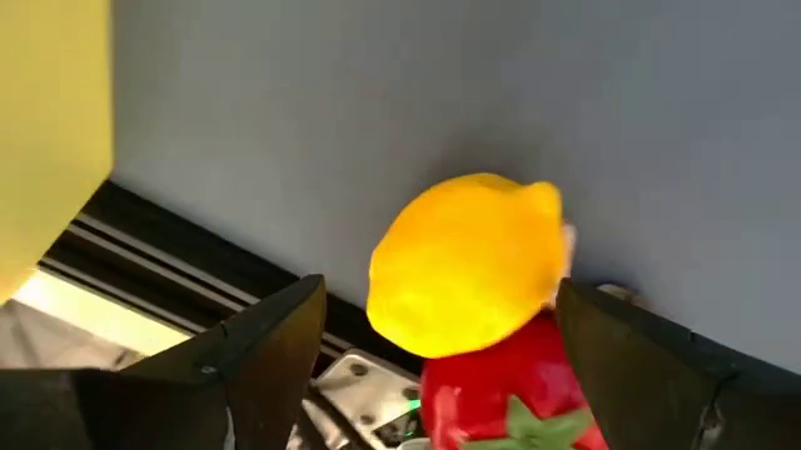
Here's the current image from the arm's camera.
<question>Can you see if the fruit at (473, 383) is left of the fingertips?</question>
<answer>no</answer>
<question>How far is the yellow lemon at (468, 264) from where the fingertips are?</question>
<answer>12mm</answer>
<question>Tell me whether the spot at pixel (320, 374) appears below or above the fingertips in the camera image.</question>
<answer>below</answer>
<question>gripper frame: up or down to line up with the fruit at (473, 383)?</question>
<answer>down</answer>
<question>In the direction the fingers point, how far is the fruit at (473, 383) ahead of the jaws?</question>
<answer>14mm</answer>
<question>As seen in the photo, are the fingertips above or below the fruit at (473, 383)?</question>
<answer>above</answer>
